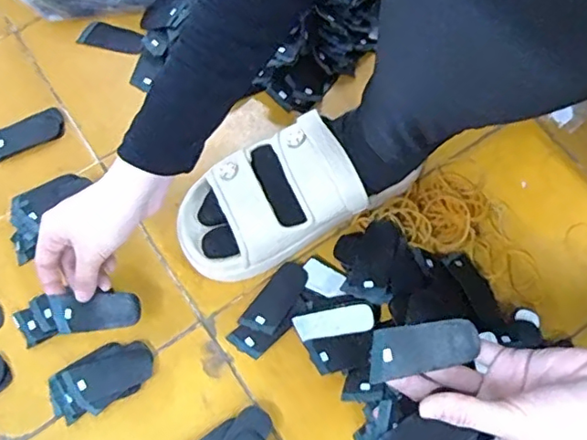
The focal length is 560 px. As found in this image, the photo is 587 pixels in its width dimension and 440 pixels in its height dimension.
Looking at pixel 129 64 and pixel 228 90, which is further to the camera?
pixel 129 64

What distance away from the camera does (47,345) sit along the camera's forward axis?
490 mm

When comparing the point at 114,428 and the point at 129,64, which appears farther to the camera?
the point at 129,64

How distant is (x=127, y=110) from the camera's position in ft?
1.928

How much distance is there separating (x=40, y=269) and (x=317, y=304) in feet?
0.791

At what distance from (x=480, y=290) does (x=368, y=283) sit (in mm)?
105

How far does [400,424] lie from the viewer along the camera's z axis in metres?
0.353

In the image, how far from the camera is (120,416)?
47.4 centimetres

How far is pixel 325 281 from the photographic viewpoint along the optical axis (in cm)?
52.4

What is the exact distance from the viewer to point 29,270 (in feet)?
1.695

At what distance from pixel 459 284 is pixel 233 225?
0.211 meters

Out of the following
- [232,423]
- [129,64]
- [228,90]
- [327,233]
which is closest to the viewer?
[228,90]

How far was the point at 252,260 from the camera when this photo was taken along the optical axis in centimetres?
49.9

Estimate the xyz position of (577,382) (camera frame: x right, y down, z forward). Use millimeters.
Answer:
(166, 96, 340)

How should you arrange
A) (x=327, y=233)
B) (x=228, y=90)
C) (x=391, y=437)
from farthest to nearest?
(x=327, y=233)
(x=228, y=90)
(x=391, y=437)

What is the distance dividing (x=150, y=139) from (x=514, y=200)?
0.364 meters

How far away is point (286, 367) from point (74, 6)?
443mm

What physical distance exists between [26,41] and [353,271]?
44.1 cm

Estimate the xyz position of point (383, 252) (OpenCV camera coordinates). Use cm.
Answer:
(8.2, 3.0, 52.1)

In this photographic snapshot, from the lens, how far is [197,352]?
0.500 m

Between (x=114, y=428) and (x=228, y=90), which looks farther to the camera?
(x=114, y=428)

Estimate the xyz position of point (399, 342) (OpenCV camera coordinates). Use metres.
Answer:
(0.069, 0.080, 0.372)

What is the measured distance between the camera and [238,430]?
18.20 inches
